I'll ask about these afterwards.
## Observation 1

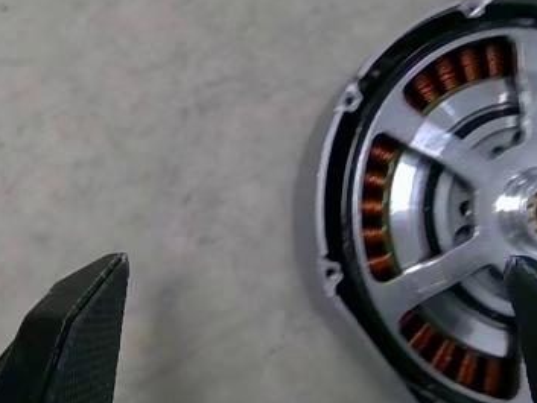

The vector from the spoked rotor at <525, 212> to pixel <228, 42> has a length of 3 inches.
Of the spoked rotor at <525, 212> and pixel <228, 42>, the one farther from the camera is pixel <228, 42>.
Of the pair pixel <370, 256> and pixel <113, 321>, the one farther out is pixel <370, 256>.
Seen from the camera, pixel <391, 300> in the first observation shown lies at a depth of 5 inches.
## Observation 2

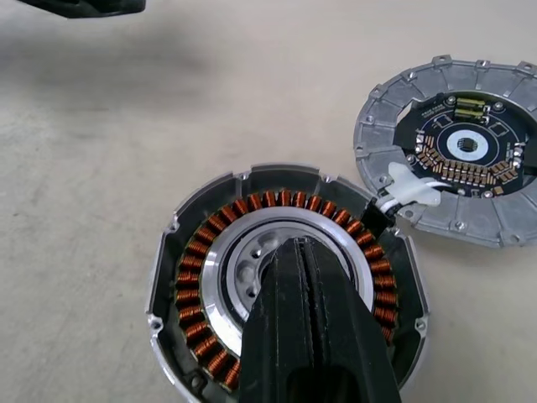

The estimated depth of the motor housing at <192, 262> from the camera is 5 inches.
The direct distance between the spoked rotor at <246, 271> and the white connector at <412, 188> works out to 3 inches.
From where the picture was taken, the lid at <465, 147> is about 5 inches away.
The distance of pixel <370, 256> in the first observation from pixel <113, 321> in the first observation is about 2 inches.
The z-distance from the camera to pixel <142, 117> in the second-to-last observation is 5 inches.
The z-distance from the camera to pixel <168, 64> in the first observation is 6 inches.
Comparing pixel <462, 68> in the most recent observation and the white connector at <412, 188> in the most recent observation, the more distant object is pixel <462, 68> in the most recent observation.
